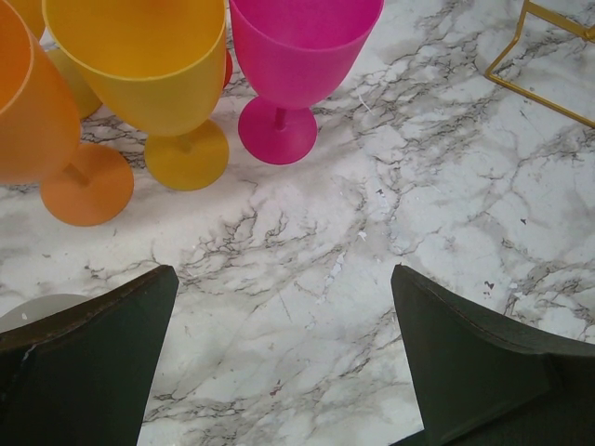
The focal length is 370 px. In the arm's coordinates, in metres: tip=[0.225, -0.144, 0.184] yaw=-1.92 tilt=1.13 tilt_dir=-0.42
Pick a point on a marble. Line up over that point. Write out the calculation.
Marble: pixel (439, 172)
Spot straight below the gripper: (262, 299)
Gap right in the picture ≈ 0.173 m
Gap up in the picture ≈ 0.128 m
Picture right, in the arm's axes = (cos(yaw), sin(yaw)) = (cos(-1.92), sin(-1.92)) = (-0.342, -0.940)
Picture up, in the arm's axes = (-sin(yaw), cos(yaw)) = (0.940, -0.342)
Move = gap right * picture right + gap up * picture up = 0.173 * (-0.342, -0.940) + 0.128 * (0.940, -0.342) = (0.061, -0.206) m
New position = tip + move = (0.225, -0.144) + (0.061, -0.206) = (0.286, -0.350) m
Distance to move = sqrt(0.061^2 + (-0.206)^2) = 0.215 m
Already lined up (within 0.02 m)? 0.215 >= 0.02, so no
